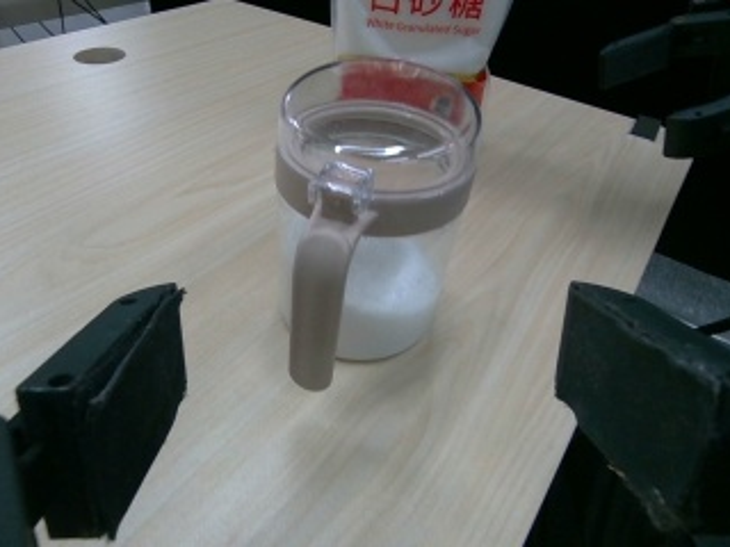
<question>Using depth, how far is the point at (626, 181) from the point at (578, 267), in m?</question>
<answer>0.123</answer>
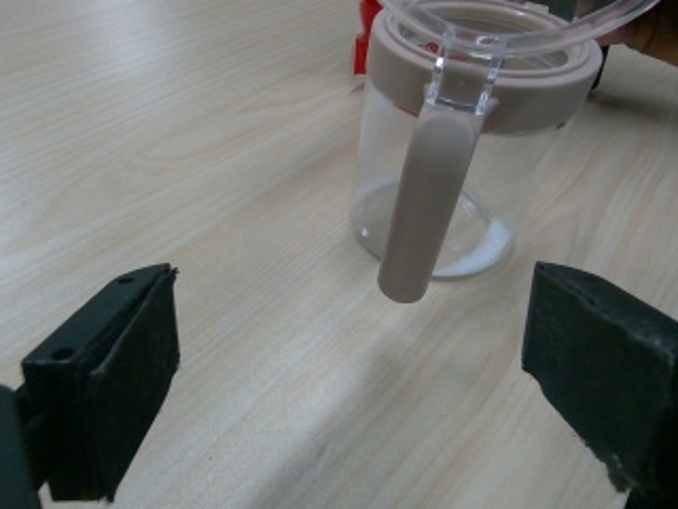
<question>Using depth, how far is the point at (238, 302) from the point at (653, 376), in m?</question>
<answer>0.150</answer>
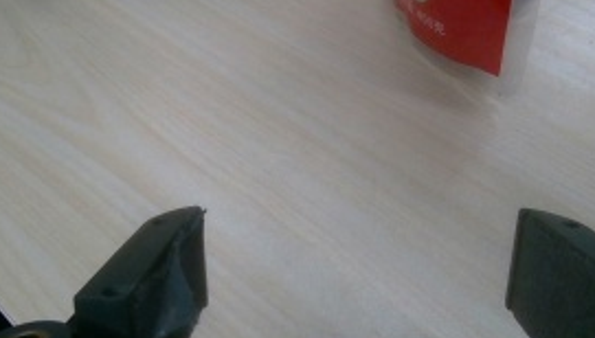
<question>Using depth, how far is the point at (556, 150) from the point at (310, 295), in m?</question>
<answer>0.100</answer>
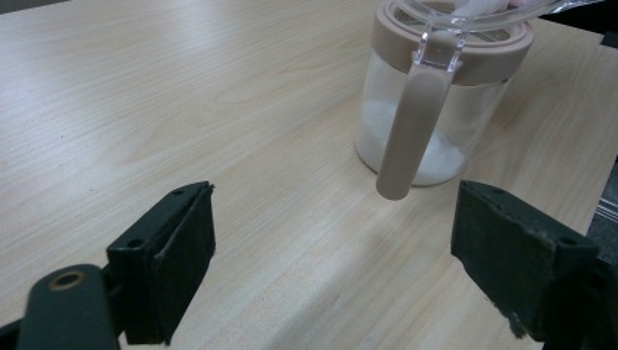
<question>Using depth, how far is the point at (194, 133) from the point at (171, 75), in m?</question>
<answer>0.092</answer>
